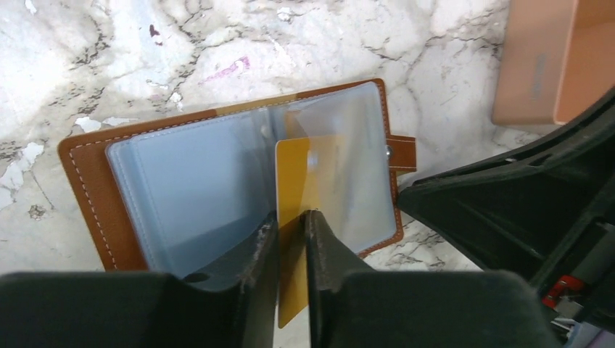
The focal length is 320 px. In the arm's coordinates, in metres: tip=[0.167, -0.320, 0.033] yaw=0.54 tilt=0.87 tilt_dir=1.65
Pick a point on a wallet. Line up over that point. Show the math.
Wallet: at (172, 177)
Spot straight below the gripper: (278, 208)
Gap right in the picture ≈ -0.052 m
Gap up in the picture ≈ 0.021 m
Picture right, in the arm's axes = (cos(yaw), sin(yaw)) = (cos(0.54), sin(0.54)) = (0.858, 0.514)
Picture up, in the arm's axes = (-sin(yaw), cos(yaw)) = (-0.514, 0.858)
Move = gap right · picture right + gap up · picture up = -0.052 · (0.858, 0.514) + 0.021 · (-0.514, 0.858) = (-0.055, -0.009) m
Goal = tip + move = (0.167, -0.320) + (-0.055, -0.009) = (0.112, -0.329) m
Distance to move = √((-0.055)² + (-0.009)²) = 0.056 m
Already lined up (within 0.02 m)? 0.056 ≥ 0.02, so no
